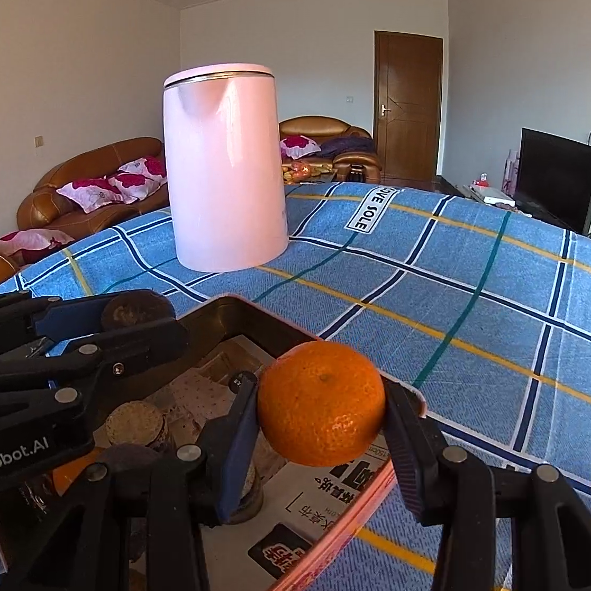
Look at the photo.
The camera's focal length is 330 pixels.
Q: Looking at the picture, what's the actual width of the large orange located at (321, 394)?
A: 4.2 cm
Q: Which is more close to camera, the large orange located at (321, 394) or the plaid cloth located at (539, 344)?
A: The large orange
Q: Tell me how far it is between the large orange located at (321, 394) and the plaid cloth located at (539, 344).
A: 22.5 cm
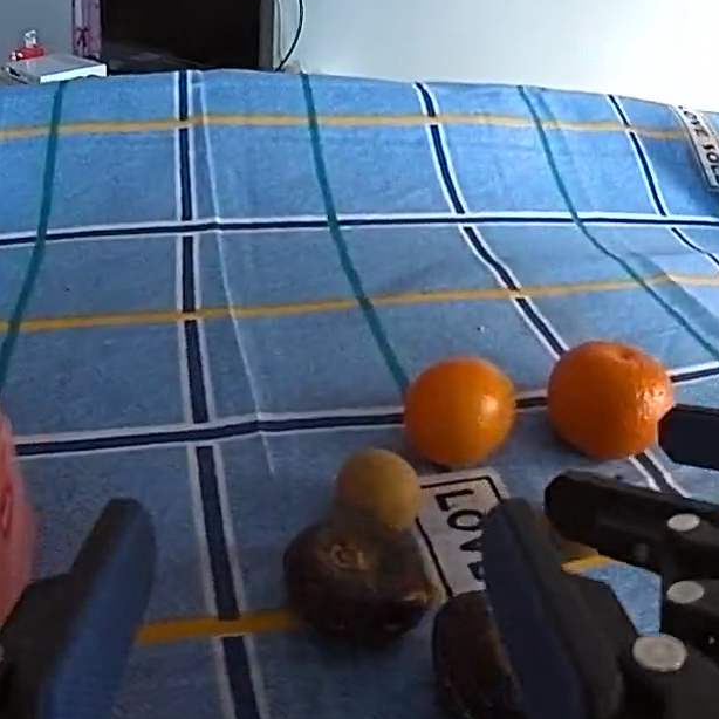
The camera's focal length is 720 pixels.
Q: Looking at the picture, what's the actual width of the orange located at (456, 411)?
A: 3.8 cm
Q: Which is more close to camera, the dark wrinkled fruit located at (476, 680) or the orange located at (456, 411)?
A: The dark wrinkled fruit
Q: Tell me how far it is between the dark wrinkled fruit located at (476, 680) and the orange located at (456, 411).
A: 10.0 cm
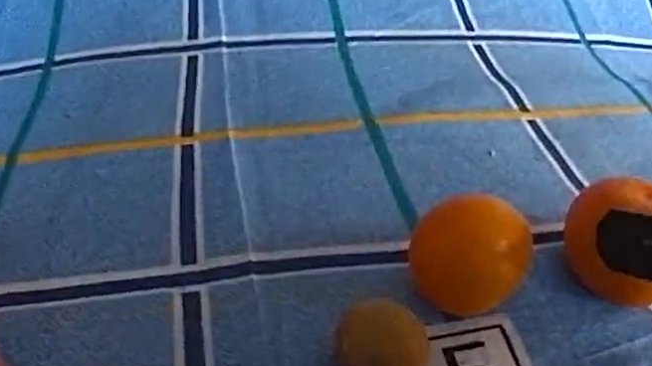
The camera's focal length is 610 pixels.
Q: Looking at the picture, what's the actual width of the smaller orange located at (474, 240)?
A: 3.8 cm
